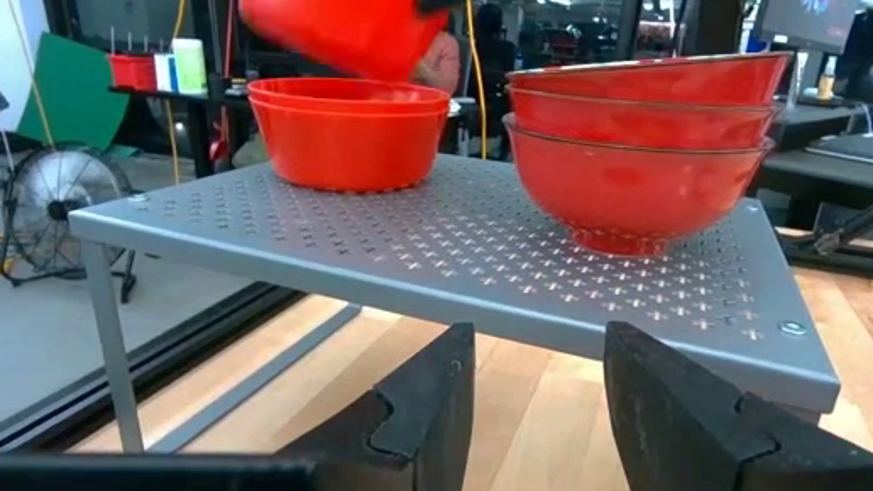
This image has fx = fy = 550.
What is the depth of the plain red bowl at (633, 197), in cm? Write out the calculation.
Physical size ≈ 9.3 cm
Edge pixels: (521, 181), (736, 201)
Size in the image = √((736 − 521)² + (201 − 181)²) = 216 px
Depth = focal length × physical size ÷ size in the image = 550 × 9.3 ÷ 216 = 23.7 cm
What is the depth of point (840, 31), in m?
1.236
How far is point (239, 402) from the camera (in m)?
0.373
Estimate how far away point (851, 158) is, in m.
1.148
